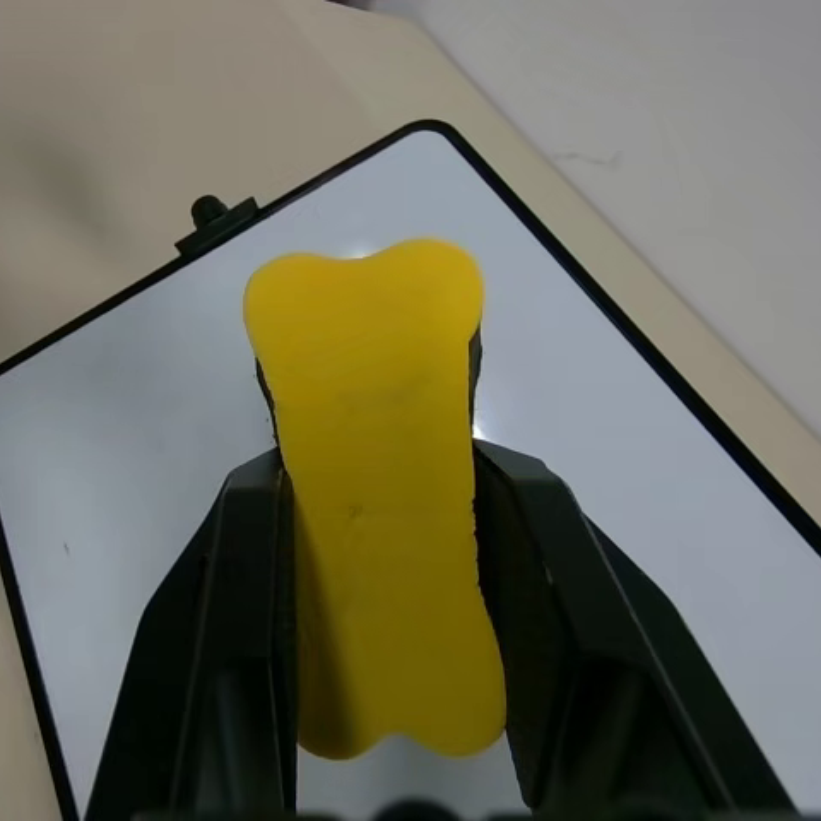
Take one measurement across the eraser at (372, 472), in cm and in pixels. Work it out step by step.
Physical size ≈ 6.3 cm
Edge pixels: (361, 258), (387, 736)
Size in the image = √((387 - 361)² + (736 - 258)²) = 479 px
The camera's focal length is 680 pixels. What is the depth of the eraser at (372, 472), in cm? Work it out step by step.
Depth = focal length × physical size / size in the image = 680 × 6.3 / 479 = 8.9 cm
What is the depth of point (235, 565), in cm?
7.1
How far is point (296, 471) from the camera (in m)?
0.09
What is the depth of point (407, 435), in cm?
8.4
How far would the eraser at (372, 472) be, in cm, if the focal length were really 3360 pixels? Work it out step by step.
Depth = focal length × physical size / size in the image = 3360 × 6.3 / 479 = 44.2 cm
